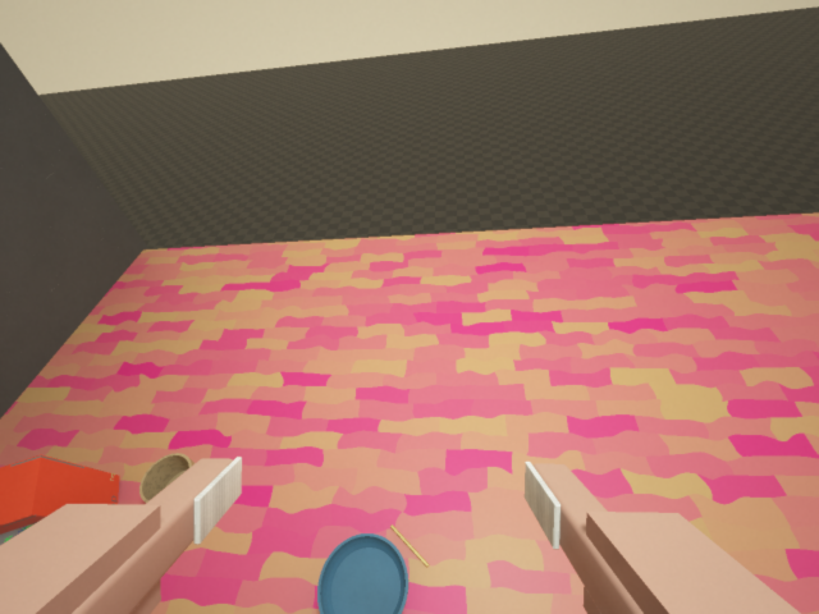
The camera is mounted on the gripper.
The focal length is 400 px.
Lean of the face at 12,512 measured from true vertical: 77°
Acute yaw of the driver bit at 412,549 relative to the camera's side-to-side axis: 45°
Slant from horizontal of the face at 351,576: 0°
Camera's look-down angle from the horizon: 45°
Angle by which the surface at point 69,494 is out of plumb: 0°
